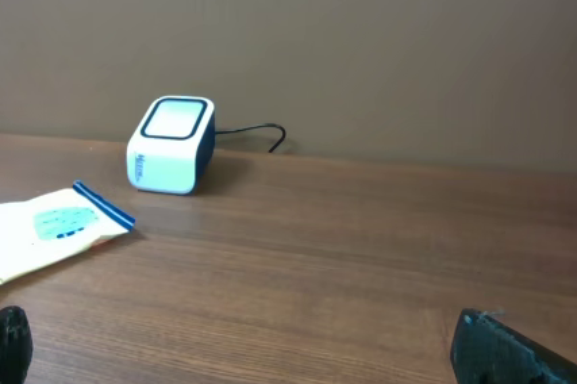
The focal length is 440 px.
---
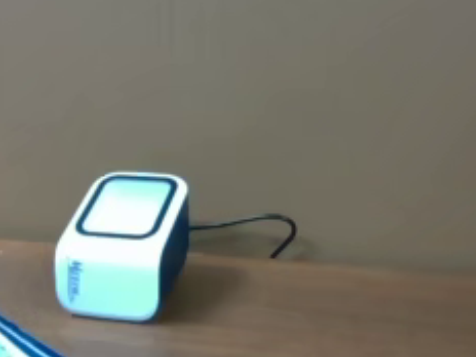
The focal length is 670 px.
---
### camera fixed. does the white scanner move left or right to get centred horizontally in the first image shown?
right

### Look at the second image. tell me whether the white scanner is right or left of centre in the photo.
left

